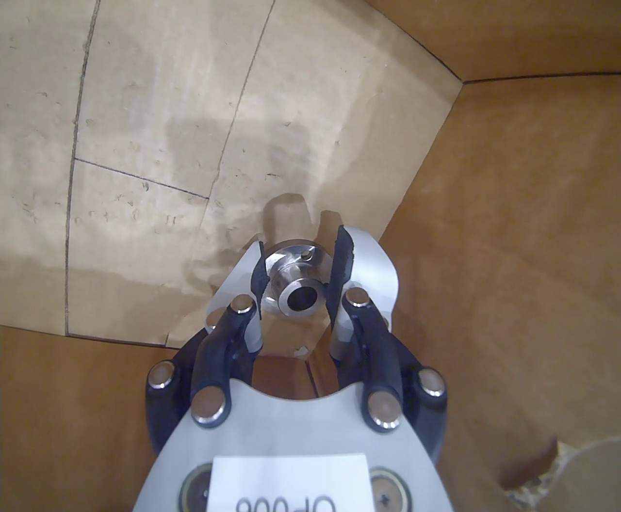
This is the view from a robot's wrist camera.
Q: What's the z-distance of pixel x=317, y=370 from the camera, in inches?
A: approx. 7 inches
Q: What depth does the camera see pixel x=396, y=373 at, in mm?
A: approx. 66 millimeters
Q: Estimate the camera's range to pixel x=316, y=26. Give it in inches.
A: approx. 4 inches
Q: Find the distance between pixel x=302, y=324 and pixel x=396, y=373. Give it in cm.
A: approx. 12 centimeters
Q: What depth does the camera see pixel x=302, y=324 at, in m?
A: approx. 0.18 meters
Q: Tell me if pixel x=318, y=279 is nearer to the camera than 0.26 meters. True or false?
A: true
